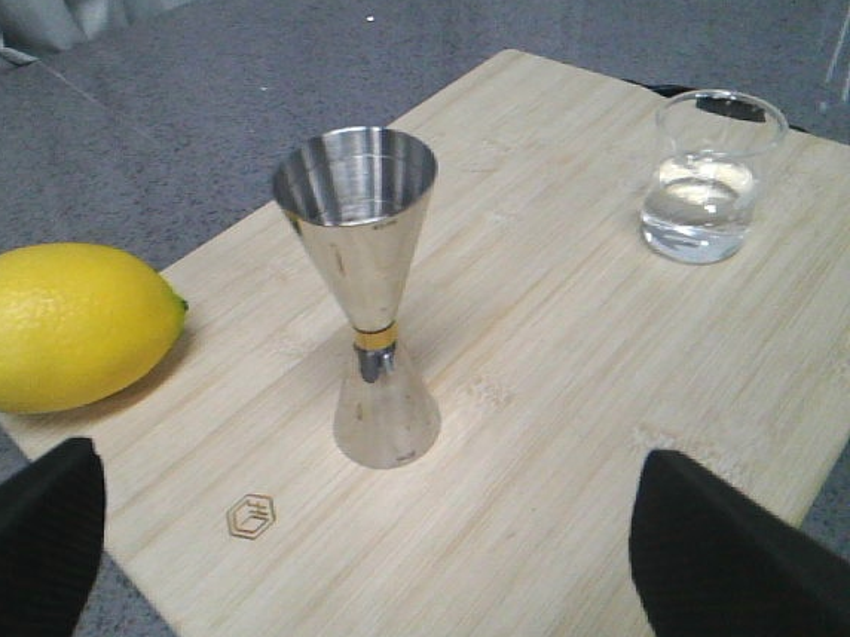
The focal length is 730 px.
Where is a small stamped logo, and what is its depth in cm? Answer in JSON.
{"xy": [250, 518], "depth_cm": 25.7}
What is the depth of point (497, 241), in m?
0.35
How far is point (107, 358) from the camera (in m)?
0.27
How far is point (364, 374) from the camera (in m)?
0.25
